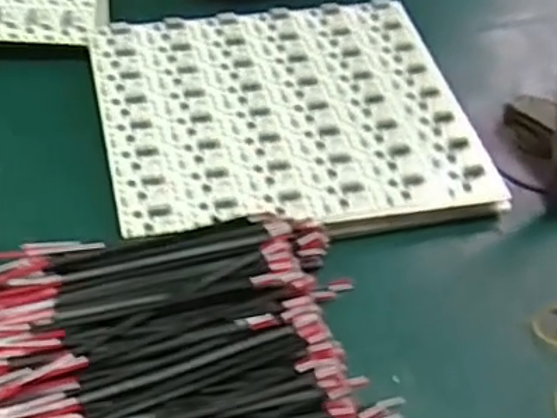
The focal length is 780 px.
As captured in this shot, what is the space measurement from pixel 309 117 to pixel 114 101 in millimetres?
129

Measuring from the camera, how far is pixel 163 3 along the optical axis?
609 mm

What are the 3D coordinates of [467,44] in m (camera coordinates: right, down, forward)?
(0.171, -0.150, 0.757)

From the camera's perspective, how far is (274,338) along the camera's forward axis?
1.313 feet

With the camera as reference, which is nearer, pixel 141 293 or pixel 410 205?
pixel 141 293

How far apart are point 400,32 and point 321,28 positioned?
56mm

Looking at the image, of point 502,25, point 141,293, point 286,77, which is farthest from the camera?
point 502,25

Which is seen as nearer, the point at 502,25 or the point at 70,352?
the point at 70,352

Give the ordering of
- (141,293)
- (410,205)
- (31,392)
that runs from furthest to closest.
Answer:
(410,205) > (141,293) > (31,392)

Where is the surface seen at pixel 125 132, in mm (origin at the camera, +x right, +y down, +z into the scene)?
(-99, -48, 494)

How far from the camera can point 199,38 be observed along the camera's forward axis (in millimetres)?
563

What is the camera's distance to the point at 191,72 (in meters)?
0.54

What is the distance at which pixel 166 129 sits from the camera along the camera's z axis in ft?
1.64

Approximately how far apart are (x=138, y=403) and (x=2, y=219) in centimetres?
16.0

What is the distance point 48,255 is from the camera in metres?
0.42

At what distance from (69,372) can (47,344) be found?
0.02m

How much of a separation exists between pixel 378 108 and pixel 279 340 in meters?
0.20

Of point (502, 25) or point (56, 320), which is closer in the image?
point (56, 320)

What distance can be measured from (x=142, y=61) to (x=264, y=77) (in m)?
0.09

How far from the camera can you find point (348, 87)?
544 mm

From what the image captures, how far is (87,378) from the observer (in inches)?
14.72

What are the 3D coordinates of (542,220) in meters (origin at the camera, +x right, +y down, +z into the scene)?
(0.163, 0.009, 0.511)

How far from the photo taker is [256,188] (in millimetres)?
476
